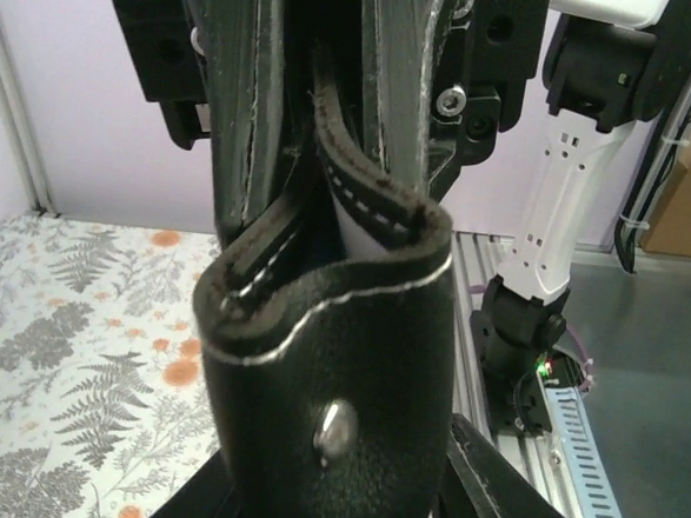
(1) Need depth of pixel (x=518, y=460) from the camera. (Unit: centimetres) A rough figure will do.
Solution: Its depth is about 54 cm.
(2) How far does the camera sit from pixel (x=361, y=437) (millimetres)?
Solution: Pixel (x=361, y=437) sits about 56 mm away.
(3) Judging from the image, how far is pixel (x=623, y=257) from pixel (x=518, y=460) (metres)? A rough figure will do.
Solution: Just about 0.47 m.
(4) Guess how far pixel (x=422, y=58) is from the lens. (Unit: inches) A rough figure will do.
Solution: 3 in or so.
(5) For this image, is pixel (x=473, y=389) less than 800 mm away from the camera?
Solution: yes
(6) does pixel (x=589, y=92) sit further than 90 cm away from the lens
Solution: no
